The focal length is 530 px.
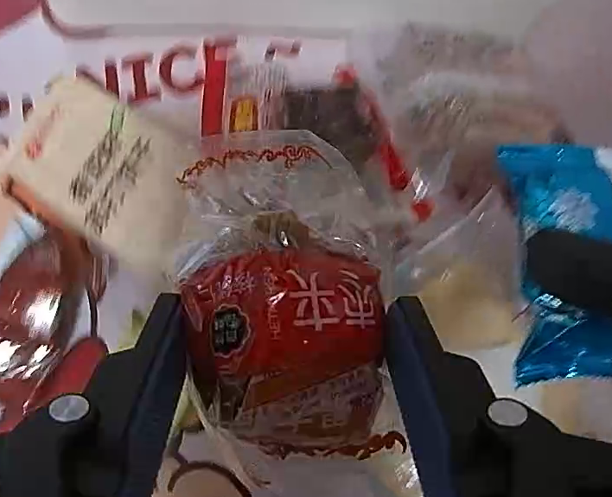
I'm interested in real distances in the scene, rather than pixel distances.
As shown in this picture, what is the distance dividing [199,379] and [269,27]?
21.3 cm

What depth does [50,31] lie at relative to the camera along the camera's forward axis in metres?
0.25

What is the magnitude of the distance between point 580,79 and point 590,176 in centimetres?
21.0

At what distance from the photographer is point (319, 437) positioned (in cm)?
11.1

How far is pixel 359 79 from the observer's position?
9.91 inches

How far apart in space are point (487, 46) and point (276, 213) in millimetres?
183

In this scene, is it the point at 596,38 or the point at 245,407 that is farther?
the point at 596,38

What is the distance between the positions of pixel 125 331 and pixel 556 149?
177mm

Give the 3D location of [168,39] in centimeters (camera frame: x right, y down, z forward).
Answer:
(-7.4, -11.1, 26.2)

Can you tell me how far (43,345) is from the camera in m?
0.20

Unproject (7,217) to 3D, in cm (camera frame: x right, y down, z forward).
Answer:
(-13.7, -1.1, 21.7)

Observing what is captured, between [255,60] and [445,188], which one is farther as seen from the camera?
[255,60]

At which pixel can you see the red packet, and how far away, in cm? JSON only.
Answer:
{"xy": [285, 334], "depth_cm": 10.9}

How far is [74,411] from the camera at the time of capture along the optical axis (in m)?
0.08

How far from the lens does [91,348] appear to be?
20.8 centimetres

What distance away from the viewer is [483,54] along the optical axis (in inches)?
9.61

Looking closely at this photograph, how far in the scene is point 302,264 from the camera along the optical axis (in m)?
0.12

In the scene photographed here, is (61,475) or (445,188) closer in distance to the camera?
(61,475)
